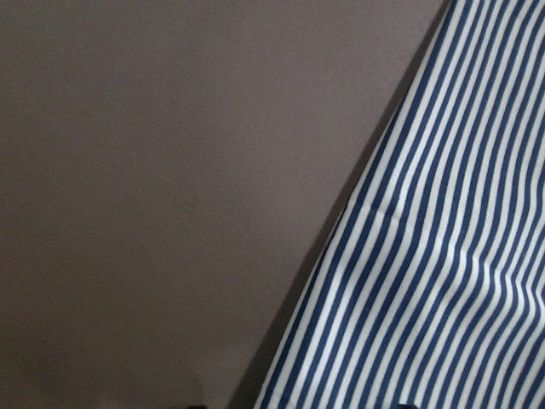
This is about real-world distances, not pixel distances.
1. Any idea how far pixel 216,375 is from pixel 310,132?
About 0.102 m, straight-line.
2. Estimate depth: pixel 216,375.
Somewhere near 0.151 m.
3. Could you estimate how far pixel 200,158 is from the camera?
0.155 m.
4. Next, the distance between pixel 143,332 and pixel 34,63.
It's about 0.109 m.
